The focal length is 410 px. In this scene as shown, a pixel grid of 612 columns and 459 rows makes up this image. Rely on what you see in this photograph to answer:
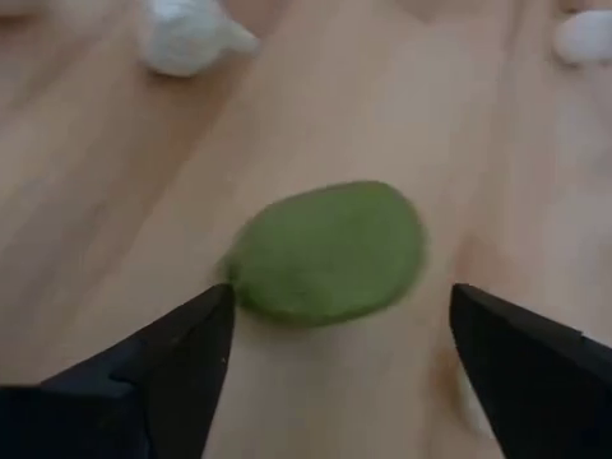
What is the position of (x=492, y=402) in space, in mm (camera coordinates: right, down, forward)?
(40, 37, 86)

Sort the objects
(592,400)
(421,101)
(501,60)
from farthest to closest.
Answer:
(501,60)
(421,101)
(592,400)

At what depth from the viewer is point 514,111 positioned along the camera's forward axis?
218mm

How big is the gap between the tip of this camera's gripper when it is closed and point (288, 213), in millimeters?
31

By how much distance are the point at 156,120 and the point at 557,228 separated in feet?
0.61

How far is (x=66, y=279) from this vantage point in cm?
11.6

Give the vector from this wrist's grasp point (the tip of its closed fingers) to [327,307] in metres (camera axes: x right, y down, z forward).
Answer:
(-0.005, 0.001, 0.002)

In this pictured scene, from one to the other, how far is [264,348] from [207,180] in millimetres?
59

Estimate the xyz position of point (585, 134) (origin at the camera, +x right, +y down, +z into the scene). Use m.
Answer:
(0.161, -0.055, 0.235)

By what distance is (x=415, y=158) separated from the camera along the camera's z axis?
0.18m

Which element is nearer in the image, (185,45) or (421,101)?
(185,45)

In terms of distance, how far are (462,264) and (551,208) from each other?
0.07m

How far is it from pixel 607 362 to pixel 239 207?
0.358 feet

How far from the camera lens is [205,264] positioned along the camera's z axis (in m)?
0.13

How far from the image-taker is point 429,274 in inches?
6.35

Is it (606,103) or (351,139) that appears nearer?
(351,139)

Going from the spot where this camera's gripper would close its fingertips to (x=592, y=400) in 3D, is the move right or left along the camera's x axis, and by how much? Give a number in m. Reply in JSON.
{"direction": "right", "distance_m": 0.032}

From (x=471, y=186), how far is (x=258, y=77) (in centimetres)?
10.5

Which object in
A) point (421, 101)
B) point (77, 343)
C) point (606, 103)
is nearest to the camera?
point (77, 343)

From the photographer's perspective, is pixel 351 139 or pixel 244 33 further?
pixel 351 139

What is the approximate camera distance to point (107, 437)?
2.03 inches

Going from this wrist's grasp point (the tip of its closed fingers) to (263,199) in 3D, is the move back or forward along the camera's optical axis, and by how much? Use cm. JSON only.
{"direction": "forward", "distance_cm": 3.7}

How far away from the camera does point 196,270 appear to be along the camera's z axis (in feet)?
0.42

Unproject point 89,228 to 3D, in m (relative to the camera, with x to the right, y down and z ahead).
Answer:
(-0.064, 0.000, 0.122)

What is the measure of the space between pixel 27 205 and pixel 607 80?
32.6cm

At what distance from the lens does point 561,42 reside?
9.67 inches

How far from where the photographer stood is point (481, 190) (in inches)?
7.40
